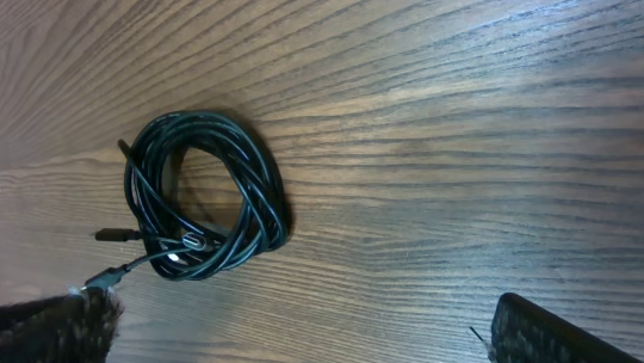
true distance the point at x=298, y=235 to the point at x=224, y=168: 66 millimetres
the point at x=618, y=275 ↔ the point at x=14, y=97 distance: 514 millimetres
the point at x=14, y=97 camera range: 391 millimetres
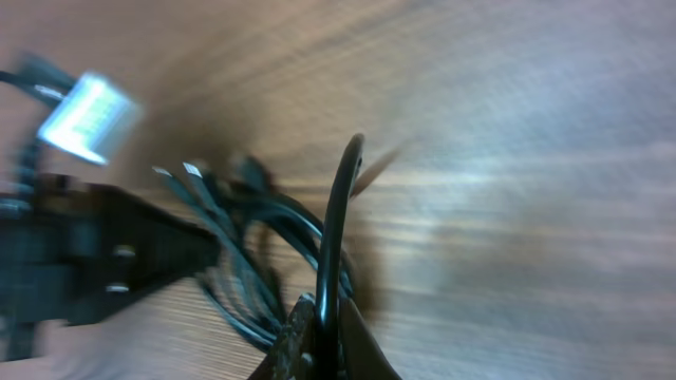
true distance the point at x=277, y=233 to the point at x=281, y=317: 57 millimetres
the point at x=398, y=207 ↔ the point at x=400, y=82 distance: 74 millimetres
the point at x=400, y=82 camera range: 204 millimetres
